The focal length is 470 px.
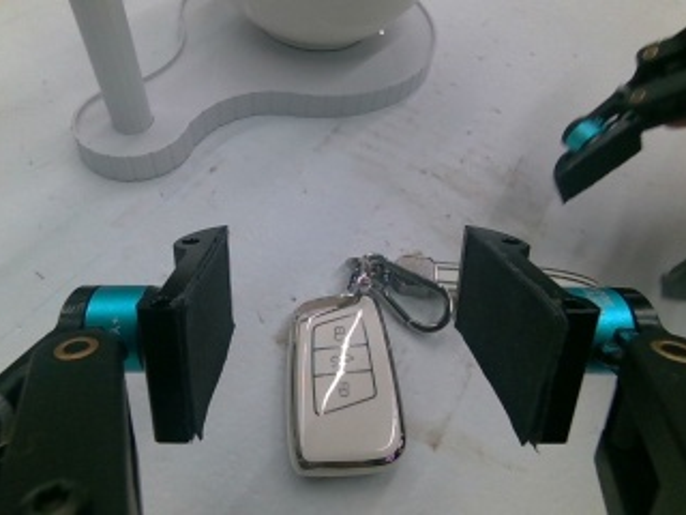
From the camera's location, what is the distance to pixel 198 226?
0.700 ft

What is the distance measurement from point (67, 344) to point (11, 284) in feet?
0.492

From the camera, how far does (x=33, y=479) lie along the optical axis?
0.046 meters

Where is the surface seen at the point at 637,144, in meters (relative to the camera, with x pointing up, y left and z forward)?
(0.049, -0.127, 0.211)

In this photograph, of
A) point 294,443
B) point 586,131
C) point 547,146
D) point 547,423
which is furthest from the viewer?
point 547,146

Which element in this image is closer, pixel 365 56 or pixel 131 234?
pixel 131 234

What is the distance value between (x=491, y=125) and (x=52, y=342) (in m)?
0.276

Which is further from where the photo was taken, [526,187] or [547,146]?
[547,146]

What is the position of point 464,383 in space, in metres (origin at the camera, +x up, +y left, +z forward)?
(-0.051, -0.048, 0.192)

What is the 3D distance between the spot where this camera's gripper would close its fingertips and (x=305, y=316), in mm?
75

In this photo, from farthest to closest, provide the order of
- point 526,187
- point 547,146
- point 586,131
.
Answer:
point 547,146 > point 526,187 > point 586,131

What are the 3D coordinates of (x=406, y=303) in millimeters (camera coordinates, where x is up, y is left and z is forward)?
(-20, -27, 209)

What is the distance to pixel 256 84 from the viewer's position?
25.6 centimetres

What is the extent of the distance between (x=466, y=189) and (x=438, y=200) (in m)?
0.019

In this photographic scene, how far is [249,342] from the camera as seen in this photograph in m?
0.186

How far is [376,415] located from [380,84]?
192 mm

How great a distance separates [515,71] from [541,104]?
0.112 feet

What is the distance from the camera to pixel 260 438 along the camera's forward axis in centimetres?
16.7

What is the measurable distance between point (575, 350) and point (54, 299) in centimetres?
18.7

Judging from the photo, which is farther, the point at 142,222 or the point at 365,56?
the point at 365,56

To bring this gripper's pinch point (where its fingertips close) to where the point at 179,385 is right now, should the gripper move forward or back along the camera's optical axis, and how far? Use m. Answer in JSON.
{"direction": "back", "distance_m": 0.038}

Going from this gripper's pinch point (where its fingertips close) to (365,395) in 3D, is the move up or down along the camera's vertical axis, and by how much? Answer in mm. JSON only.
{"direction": "down", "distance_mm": 41}

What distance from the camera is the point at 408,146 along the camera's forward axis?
0.266m

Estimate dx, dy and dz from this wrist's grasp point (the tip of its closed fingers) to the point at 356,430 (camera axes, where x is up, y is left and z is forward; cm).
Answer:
(-5.1, -0.4, 4.5)

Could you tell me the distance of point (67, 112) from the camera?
24.1cm

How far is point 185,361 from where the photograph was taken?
7.6 centimetres

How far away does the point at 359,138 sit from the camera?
10.39 inches
